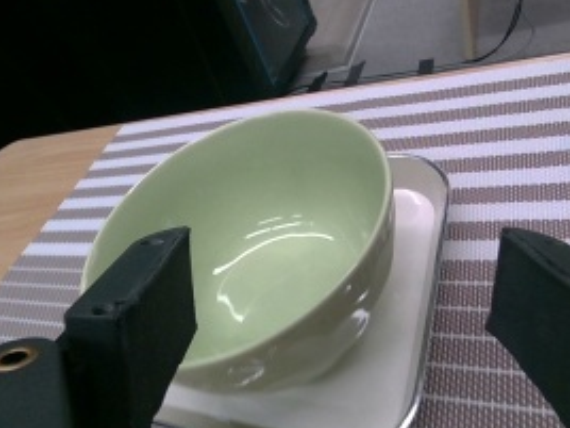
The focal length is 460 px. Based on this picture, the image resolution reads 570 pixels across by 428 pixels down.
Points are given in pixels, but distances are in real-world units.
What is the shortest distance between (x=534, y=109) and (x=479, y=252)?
102 mm

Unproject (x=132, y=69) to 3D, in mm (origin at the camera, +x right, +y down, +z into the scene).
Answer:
(-428, -408, 1335)

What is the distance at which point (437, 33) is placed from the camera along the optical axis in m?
1.678

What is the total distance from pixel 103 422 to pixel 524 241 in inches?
3.24

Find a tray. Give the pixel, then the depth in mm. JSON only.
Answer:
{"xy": [409, 326], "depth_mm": 181}

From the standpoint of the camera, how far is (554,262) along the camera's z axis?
80mm

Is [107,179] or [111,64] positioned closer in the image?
[107,179]

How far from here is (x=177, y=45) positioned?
1316mm

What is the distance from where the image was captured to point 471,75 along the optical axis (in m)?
0.290

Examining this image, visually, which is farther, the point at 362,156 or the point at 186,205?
the point at 186,205

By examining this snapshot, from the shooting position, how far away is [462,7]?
56.37 inches

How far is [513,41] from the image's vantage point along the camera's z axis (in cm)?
147.4

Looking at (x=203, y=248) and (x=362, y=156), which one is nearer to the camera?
(x=362, y=156)

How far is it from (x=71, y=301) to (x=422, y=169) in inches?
8.57

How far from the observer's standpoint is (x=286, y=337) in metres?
0.128

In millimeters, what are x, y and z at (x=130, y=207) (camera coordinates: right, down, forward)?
(-67, -3, 206)

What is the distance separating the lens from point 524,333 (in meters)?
0.088

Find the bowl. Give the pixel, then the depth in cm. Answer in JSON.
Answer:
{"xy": [254, 239], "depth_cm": 24.8}

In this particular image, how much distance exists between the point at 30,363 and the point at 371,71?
1715mm
